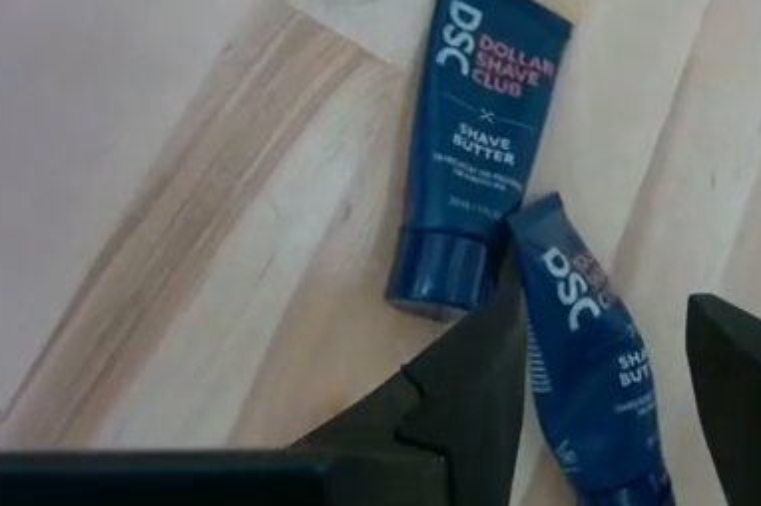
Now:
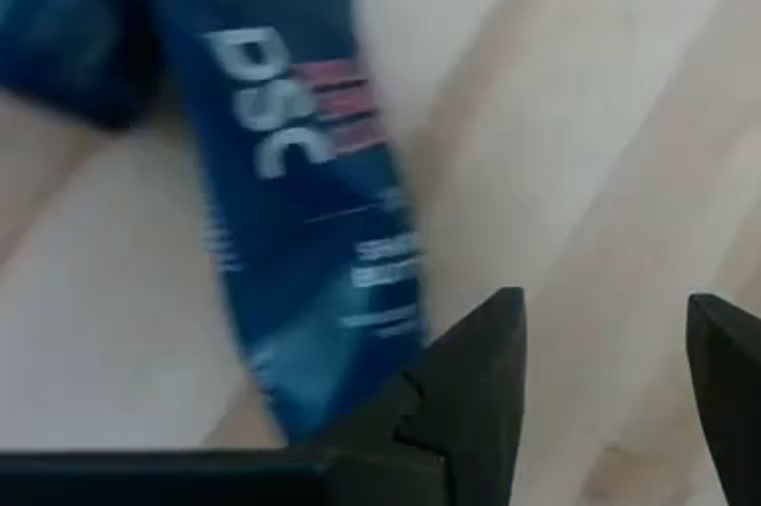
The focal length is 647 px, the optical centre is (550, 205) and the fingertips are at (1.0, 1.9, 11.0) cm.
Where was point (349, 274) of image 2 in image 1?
[617, 379]
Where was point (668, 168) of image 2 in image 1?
[756, 270]
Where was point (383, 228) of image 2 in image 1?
[630, 347]
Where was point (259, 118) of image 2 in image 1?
[568, 297]
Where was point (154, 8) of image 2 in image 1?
[516, 250]
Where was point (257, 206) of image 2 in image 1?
[563, 348]
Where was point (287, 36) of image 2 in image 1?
[564, 247]
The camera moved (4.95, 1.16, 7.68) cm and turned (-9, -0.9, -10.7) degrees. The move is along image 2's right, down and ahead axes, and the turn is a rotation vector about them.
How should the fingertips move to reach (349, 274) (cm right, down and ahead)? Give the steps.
Match in image 1: (617, 379)
Lens distortion: small
Corrected for the turn = (617, 379) rotated by (9, 0.9, 10.7) degrees = (602, 284)
Disparity in x = 602 − 349 = 253 px
Pixels from centre = 602 − 550 = 52 px
Depth = (focal length × move right − pixels from centre × move ahead) ÷ disparity = (647 × 4.95 − 52 × 7.68) ÷ 253 = (3202.65 − 399.36) ÷ 253 = 2803.29 ÷ 253 = 11.1 cm
Right of the camera = (x − centre x) × depth ÷ focal length = (349 − 550) × 11.1 ÷ 647 = -3.4 cm
Down from the camera = (y − centre y) × depth ÷ focal length = (274 − 205) × 11.1 ÷ 647 = 1.2 cm
From the fingertips = (right, down, depth) − fingertips = (-3.4, 1.2, 11.1) − (1.0, 1.9, 11.0) = (-4.4, -0.7, 0.1) cm
Between the fingers? maybe
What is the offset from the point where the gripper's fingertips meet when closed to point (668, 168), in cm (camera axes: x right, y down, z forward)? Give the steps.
Match in image 1: (756, 270)
Lens distortion: small
Corrected for the turn = (756, 270) rotated by (9, 0.9, 10.7) degrees = (759, 207)
Disparity in x = 759 − 668 = 91 px
Pixels from centre = 759 − 550 = 209 px
Depth = (focal length × move right − pixels from centre × move ahead) ÷ disparity = (647 × 4.95 − 209 × 7.68) ÷ 91 = (3202.65 − 1605.12) ÷ 91 = 1597.53 ÷ 91 = 17.6 cm
Right of the camera = (x − centre x) × depth ÷ focal length = (668 − 550) × 17.6 ÷ 647 = 3.2 cm
Down from the camera = (y − centre y) × depth ÷ focal length = (168 − 205) × 17.6 ÷ 647 = -1.0 cm
From the fingertips = (right, down, depth) − fingertips = (3.2, -1.0, 17.6) − (1.0, 1.9, 11.0) = (2.2, -2.9, 6.6) cm
Between the fingers? no
